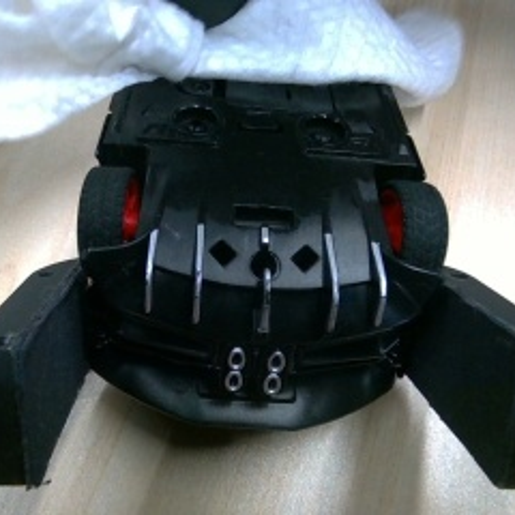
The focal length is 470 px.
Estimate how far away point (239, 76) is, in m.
0.101
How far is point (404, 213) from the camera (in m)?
0.076
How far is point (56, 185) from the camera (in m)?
0.142
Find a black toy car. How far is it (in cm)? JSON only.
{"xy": [262, 219], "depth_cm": 7.7}
